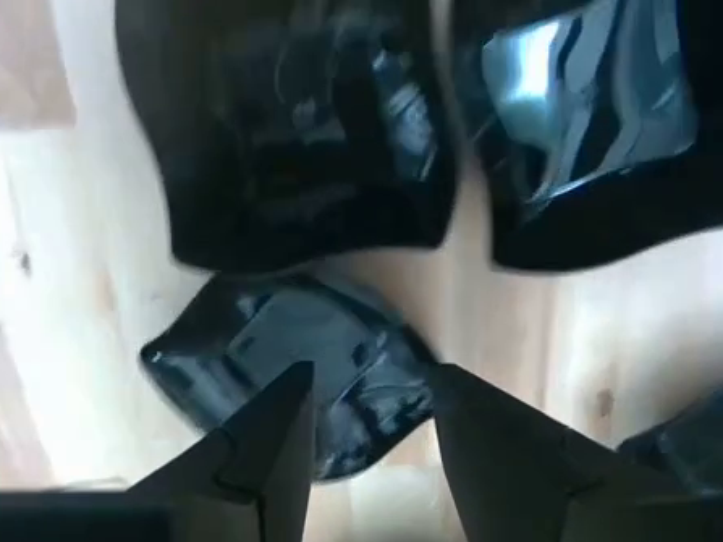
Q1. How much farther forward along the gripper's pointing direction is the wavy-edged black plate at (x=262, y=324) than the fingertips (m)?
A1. 0.069

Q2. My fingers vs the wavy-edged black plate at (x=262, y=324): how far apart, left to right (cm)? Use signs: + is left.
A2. +3.0

